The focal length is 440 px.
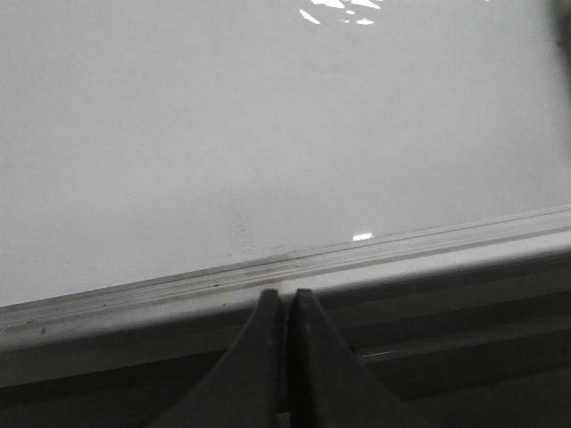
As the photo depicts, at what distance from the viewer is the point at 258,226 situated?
0.19 m

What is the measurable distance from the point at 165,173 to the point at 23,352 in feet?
0.33

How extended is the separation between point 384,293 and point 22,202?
16.4 cm

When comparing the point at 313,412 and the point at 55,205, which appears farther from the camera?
the point at 55,205

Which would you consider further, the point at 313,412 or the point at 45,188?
the point at 45,188

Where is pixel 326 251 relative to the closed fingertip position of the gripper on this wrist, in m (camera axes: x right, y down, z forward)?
(0.018, -0.010, 0.071)

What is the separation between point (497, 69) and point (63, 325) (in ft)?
0.71

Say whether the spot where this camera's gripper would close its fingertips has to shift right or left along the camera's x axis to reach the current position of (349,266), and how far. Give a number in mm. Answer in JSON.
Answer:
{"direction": "right", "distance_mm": 27}

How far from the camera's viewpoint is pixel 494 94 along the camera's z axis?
185 mm

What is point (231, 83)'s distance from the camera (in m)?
0.20

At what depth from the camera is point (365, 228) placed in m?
0.19

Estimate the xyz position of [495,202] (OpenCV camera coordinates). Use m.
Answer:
(0.086, 0.003, 0.182)

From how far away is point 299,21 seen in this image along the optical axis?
0.639 feet

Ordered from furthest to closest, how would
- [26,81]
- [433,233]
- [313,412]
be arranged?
[26,81]
[433,233]
[313,412]

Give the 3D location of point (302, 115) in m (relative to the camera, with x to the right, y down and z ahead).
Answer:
(0.007, -0.035, 0.192)

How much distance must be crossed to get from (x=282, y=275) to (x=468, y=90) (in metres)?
0.11

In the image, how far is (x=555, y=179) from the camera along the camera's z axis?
181mm

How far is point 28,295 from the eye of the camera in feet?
0.65

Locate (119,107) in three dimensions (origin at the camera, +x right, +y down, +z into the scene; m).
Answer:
(-0.075, -0.040, 0.200)

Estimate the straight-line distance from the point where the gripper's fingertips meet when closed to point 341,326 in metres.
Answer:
0.08

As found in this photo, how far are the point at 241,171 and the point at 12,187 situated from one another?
0.10m

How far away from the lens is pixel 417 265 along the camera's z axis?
18.2cm

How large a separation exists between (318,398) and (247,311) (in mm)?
121

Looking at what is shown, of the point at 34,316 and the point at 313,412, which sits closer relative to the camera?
the point at 313,412

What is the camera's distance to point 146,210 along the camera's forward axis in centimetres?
19.5

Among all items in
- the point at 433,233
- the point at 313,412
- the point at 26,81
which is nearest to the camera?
the point at 313,412

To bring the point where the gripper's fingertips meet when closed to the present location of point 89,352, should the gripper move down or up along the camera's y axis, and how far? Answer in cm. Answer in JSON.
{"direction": "down", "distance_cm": 3.5}
